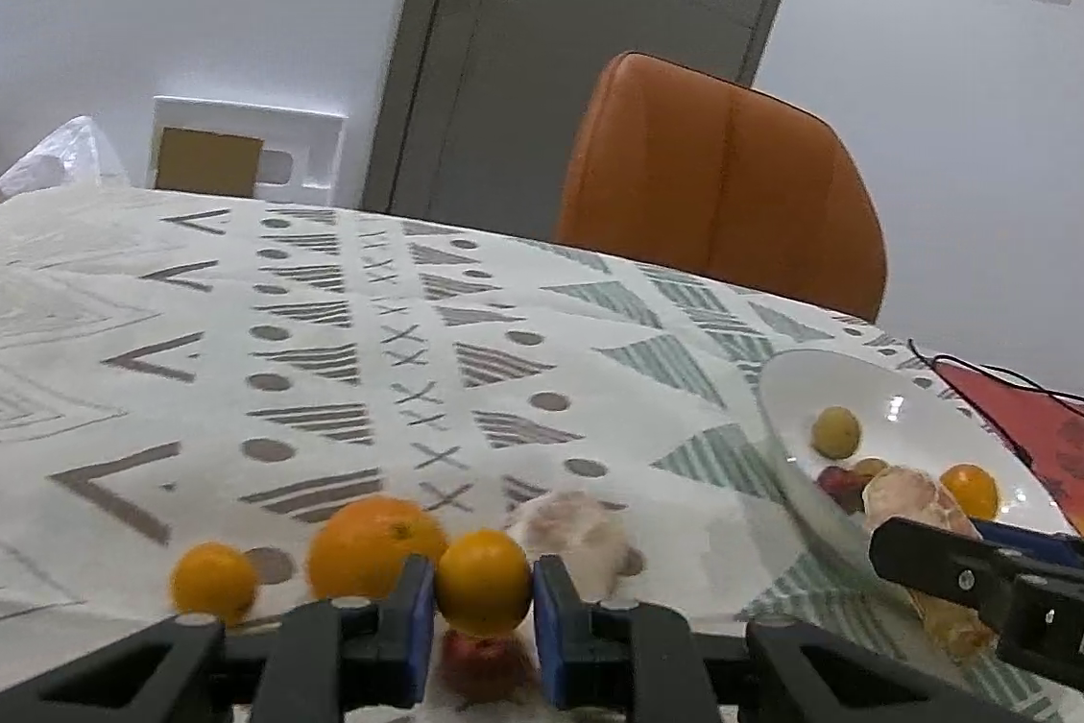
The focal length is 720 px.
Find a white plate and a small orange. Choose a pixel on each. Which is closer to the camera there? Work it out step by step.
White plate: pixel (908, 426), depth ~ 36.7 cm
Small orange: pixel (364, 543), depth ~ 18.5 cm
Comparison: 18.5 < 36.7
Closer: small orange
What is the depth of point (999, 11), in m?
0.842
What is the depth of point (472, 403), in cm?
30.5
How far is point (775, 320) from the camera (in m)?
0.506
